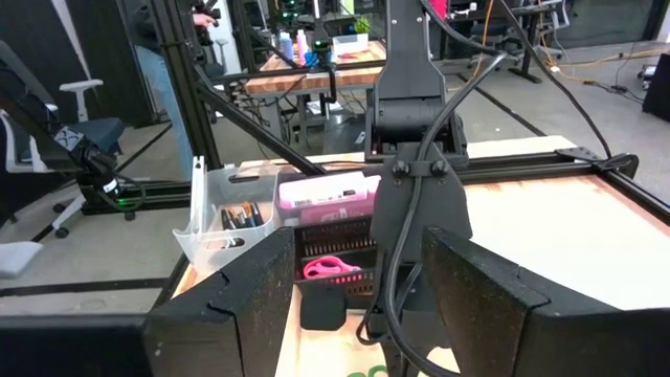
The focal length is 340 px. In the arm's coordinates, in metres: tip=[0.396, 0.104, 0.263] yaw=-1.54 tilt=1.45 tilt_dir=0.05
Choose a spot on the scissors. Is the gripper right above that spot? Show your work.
Scissors: at (331, 262)
Spot straight below the gripper: below the picture
Offset right in the picture ~ -0.048 m
Offset up in the picture ~ 0.286 m
Picture right, in the arm's axes = (cos(yaw), sin(yaw)) = (cos(-1.54), sin(-1.54)) = (0.031, -1.000)
Picture up, in the arm's axes = (-sin(yaw), cos(yaw)) = (1.000, 0.031)
Move = offset right * picture right + offset up * picture up = -0.048 * (0.031, -1.000) + 0.286 * (1.000, 0.031) = (0.285, 0.057) m
Goal = tip + move = (0.396, 0.104) + (0.285, 0.057) = (0.681, 0.161) m
Distance to move = sqrt(0.285**2 + 0.057**2) = 0.291 m
Lined up (within 0.02 m)? 0.291 >= 0.02, so no
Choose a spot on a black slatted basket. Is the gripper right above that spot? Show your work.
Black slatted basket: at (338, 239)
Spot straight below the gripper: below the picture
Offset right in the picture ~ -0.036 m
Offset up in the picture ~ 0.323 m
Picture right, in the arm's axes = (cos(yaw), sin(yaw)) = (cos(-1.54), sin(-1.54)) = (0.031, -1.000)
Picture up, in the arm's axes = (-sin(yaw), cos(yaw)) = (1.000, 0.031)
Move = offset right * picture right + offset up * picture up = -0.036 * (0.031, -1.000) + 0.323 * (1.000, 0.031) = (0.322, 0.046) m
Goal = tip + move = (0.396, 0.104) + (0.322, 0.046) = (0.718, 0.150) m
Distance to move = sqrt(0.322**2 + 0.046**2) = 0.325 m
Lined up (within 0.02 m)? 0.325 >= 0.02, so no
